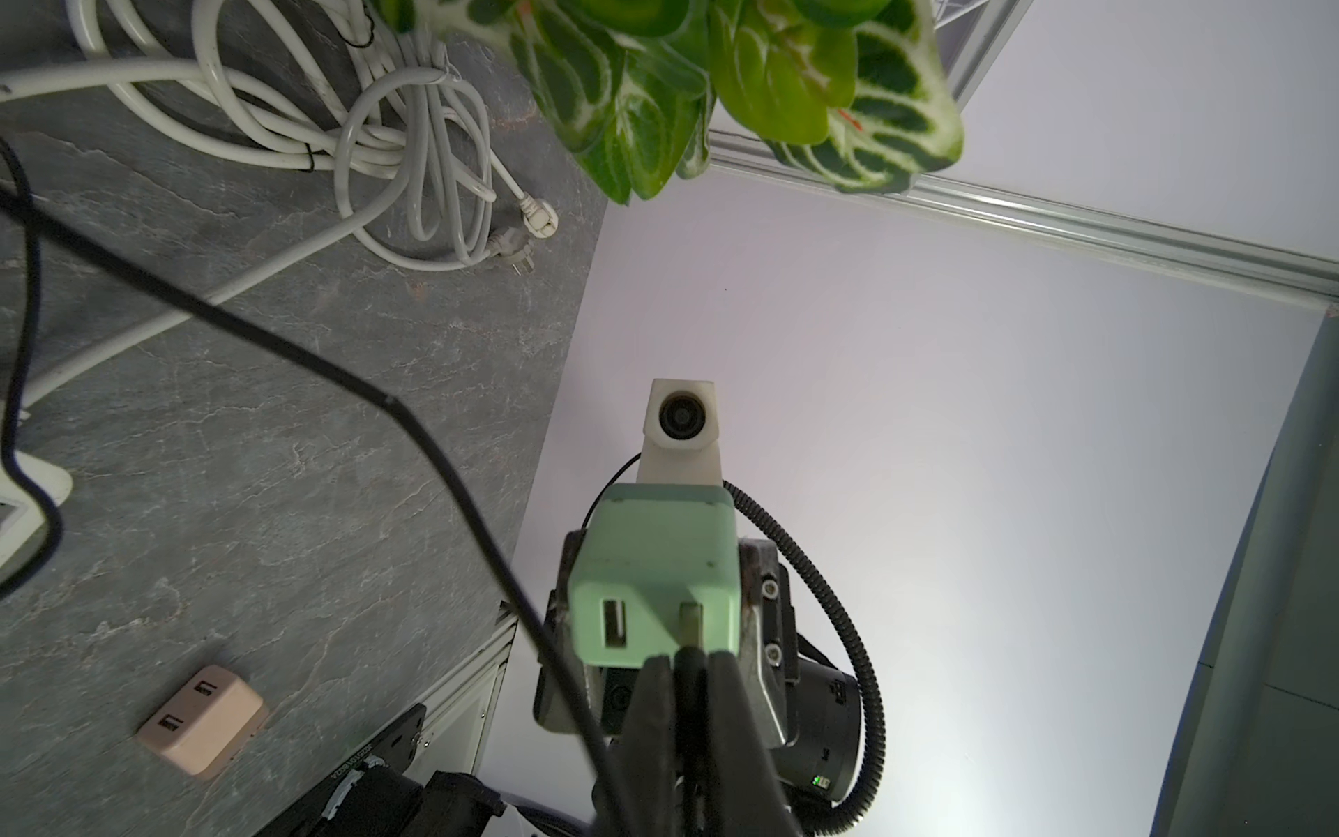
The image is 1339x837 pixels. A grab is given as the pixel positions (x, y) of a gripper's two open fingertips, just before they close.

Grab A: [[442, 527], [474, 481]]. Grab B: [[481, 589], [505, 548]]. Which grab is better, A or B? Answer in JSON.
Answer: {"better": "A", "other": "off_balance"}

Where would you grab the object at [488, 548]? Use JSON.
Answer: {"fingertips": [[448, 542], [475, 483]]}

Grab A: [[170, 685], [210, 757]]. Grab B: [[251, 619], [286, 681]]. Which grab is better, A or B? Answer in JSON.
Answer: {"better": "A", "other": "misses"}

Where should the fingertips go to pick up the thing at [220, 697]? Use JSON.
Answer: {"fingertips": [[135, 781], [250, 663]]}

